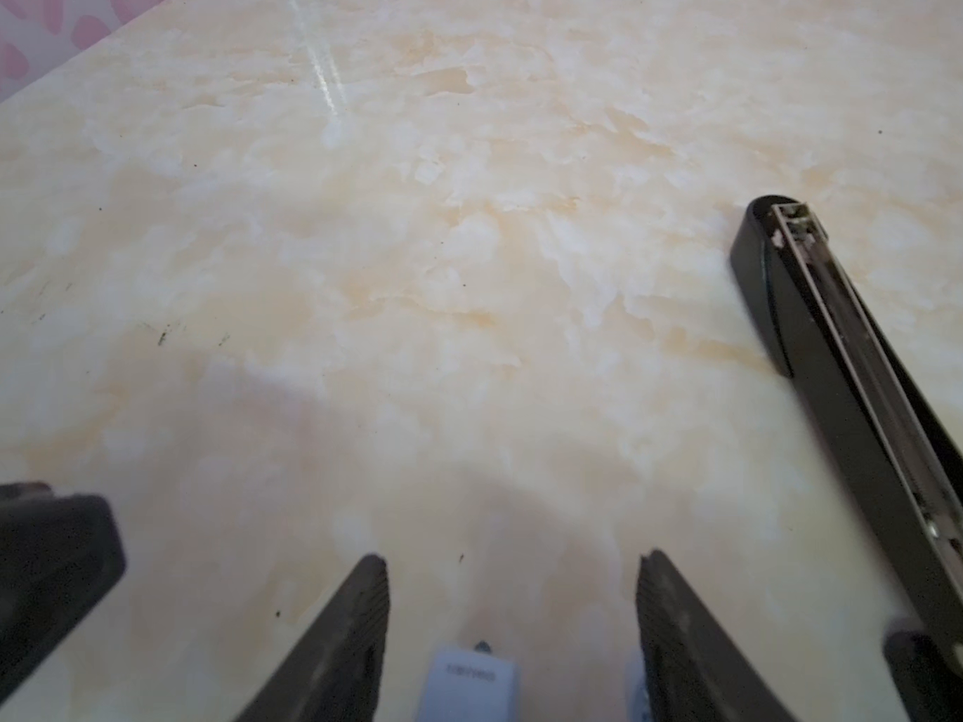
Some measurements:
Q1. To get the black stapler over to the pale-blue block at <470, 680>, would it have to go right or left in the image?
A1. left

Q2. In the image, to move the pale-blue block at <470, 680> to the black stapler, is the direction down or up?
A2. up

